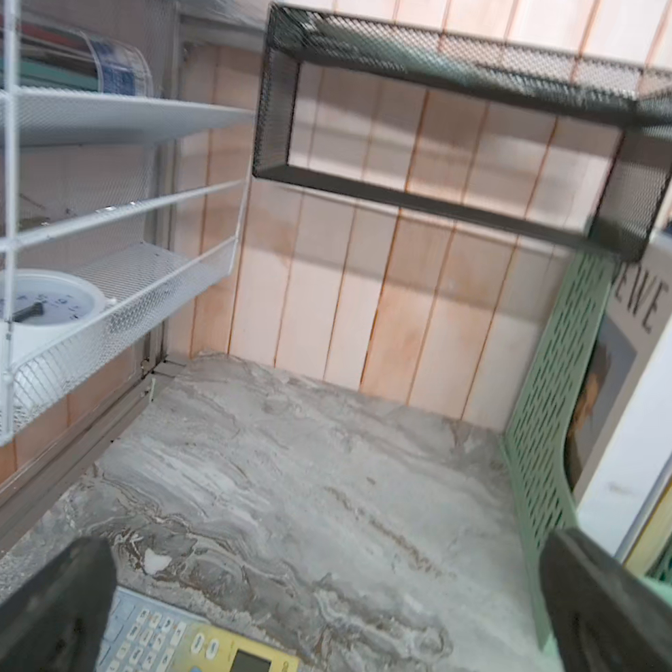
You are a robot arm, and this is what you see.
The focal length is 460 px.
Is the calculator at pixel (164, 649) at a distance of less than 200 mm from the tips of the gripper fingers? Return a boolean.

false

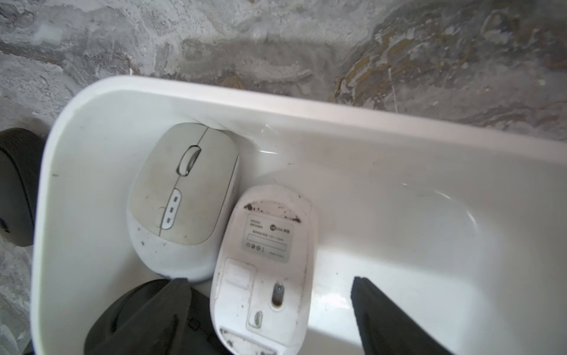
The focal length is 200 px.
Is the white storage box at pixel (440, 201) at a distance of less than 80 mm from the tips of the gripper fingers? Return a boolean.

false

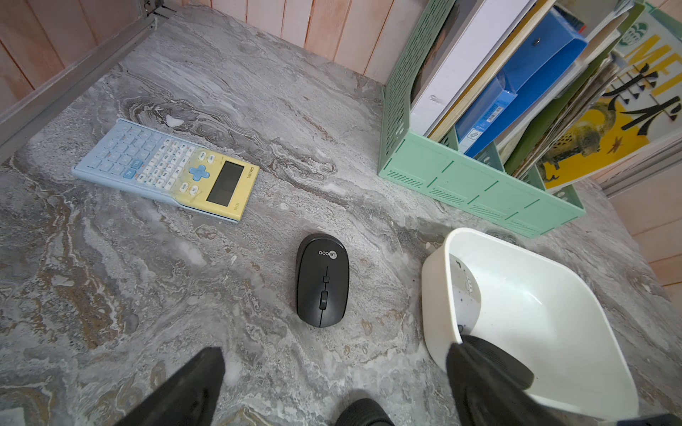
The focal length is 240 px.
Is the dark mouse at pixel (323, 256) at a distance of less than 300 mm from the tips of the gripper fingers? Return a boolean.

true

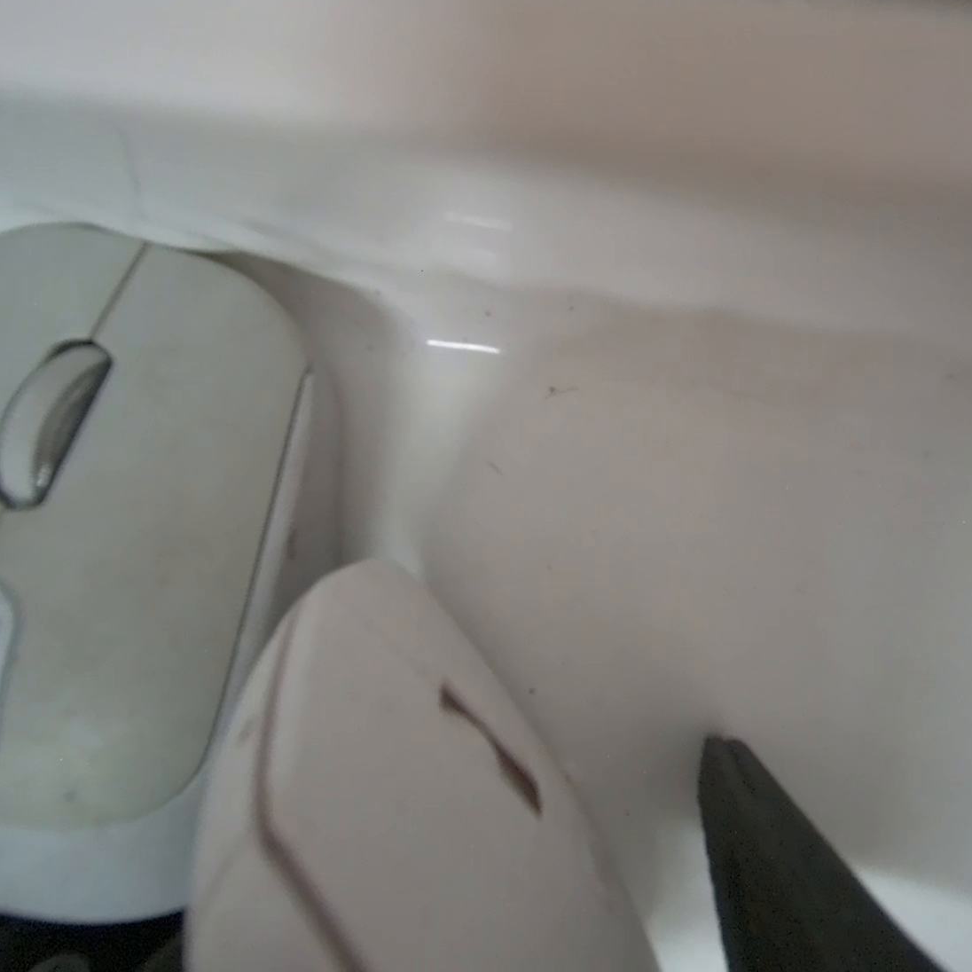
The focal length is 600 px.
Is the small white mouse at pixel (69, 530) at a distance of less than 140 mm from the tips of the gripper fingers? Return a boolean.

true

